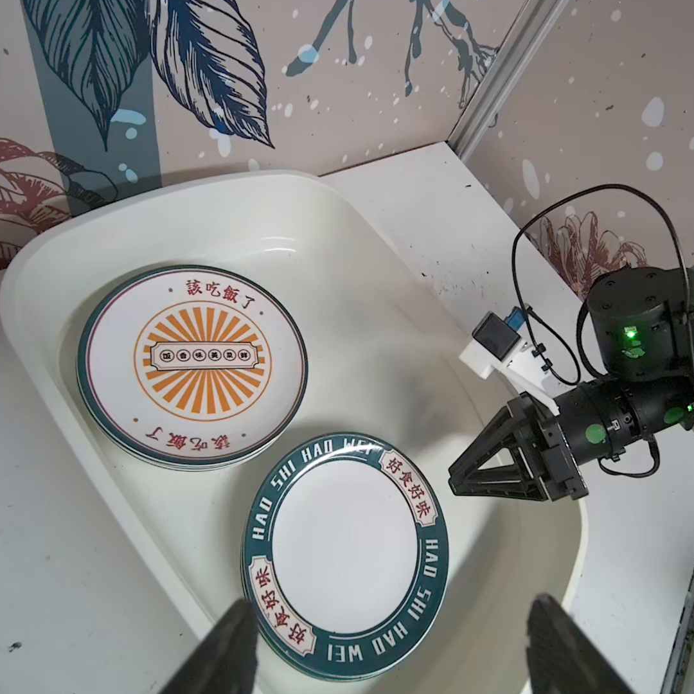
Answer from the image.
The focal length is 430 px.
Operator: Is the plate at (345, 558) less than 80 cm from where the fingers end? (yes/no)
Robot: Yes.
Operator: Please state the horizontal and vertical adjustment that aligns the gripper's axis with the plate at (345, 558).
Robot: Left: 3.8 cm; down: 22.7 cm.
